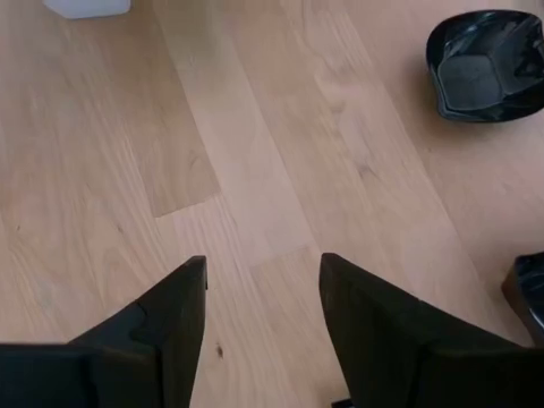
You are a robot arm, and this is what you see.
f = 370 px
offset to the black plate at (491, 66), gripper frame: right: 17.4 centimeters, up: 5.8 centimeters, forward: 17.4 centimeters
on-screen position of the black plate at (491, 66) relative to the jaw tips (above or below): above
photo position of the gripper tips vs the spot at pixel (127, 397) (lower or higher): higher
